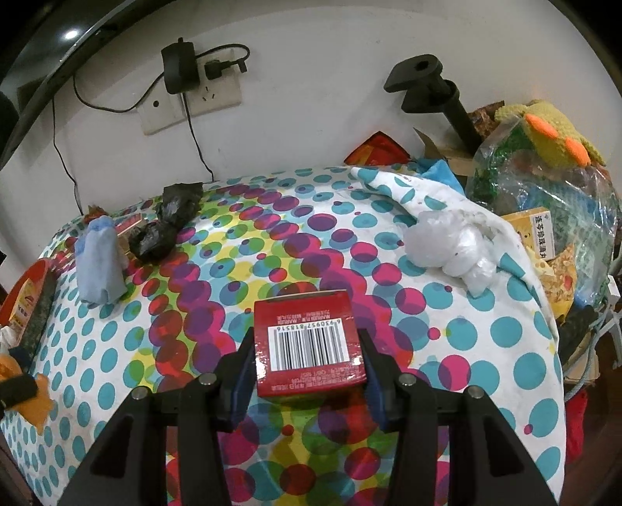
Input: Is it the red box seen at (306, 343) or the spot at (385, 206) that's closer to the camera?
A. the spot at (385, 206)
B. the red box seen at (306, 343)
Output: B.
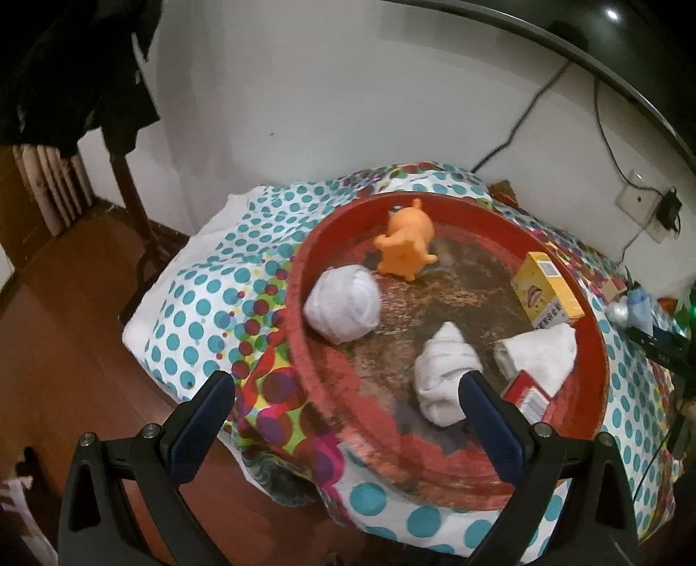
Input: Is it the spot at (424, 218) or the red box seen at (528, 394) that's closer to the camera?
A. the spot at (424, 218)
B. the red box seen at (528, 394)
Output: B.
